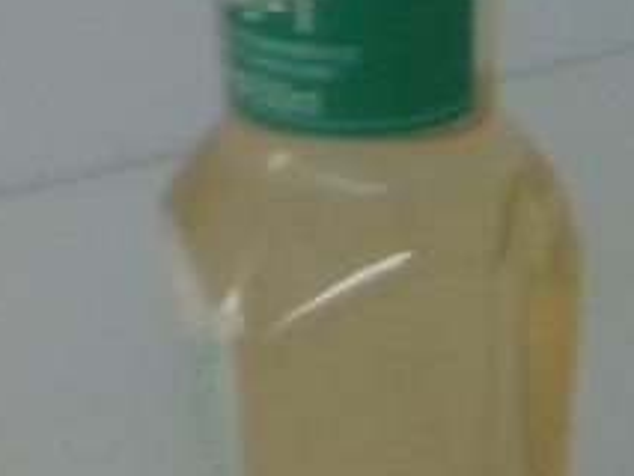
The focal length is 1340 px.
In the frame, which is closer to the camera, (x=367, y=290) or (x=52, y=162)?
(x=367, y=290)

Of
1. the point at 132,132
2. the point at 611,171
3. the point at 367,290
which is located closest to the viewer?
the point at 367,290

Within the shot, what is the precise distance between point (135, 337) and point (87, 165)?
140 millimetres

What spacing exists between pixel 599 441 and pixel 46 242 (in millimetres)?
208

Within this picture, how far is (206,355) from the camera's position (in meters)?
0.204

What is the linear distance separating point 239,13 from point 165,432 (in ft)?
0.642

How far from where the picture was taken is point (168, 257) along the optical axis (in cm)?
45.5

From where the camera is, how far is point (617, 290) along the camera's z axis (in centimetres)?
42.0

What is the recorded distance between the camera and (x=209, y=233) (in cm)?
20.2

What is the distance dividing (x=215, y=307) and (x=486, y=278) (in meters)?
0.041

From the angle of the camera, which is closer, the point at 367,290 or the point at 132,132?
the point at 367,290

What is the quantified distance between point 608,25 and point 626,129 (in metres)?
0.110

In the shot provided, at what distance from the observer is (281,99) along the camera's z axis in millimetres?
198

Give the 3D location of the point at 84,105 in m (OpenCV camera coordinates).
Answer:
(-0.085, -0.049, 0.527)

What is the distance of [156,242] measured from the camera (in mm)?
464

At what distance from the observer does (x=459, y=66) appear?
0.203 metres

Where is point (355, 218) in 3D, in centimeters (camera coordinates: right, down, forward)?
(0.6, -0.3, 19.7)

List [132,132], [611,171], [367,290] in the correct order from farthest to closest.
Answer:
[132,132]
[611,171]
[367,290]

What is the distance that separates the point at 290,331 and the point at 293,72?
0.122ft

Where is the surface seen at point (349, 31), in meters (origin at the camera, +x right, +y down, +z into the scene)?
(0.005, -0.029, 0.191)

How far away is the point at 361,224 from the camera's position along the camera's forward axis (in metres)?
0.197

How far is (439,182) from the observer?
20.1 cm
